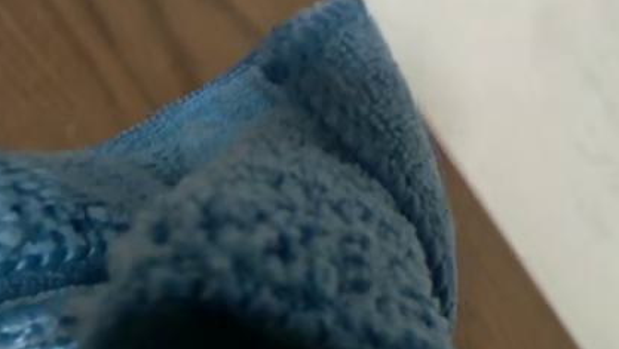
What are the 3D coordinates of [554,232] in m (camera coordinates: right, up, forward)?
(0.169, -0.040, 0.314)

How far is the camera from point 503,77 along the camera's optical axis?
0.941 ft

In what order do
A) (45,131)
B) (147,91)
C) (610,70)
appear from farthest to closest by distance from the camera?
(610,70) > (147,91) > (45,131)

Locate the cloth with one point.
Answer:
[279,266]

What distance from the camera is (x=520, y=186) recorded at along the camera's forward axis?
12.25 inches

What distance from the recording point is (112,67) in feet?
0.708

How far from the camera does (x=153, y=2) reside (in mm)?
234

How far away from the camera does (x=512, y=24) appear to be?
0.886 ft

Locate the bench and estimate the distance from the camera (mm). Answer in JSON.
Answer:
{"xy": [43, 14], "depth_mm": 208}

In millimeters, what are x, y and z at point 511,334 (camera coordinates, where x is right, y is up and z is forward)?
(131, -104, 295)

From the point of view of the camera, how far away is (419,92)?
1.043 feet

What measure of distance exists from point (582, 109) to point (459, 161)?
83 millimetres

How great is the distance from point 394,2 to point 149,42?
152 mm

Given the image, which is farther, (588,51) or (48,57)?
(588,51)

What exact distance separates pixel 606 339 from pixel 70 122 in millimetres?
365

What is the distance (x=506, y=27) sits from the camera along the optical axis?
0.273 m

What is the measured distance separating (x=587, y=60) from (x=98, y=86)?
0.810ft

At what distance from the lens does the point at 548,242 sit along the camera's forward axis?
0.318 meters

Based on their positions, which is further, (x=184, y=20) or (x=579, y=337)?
(x=579, y=337)
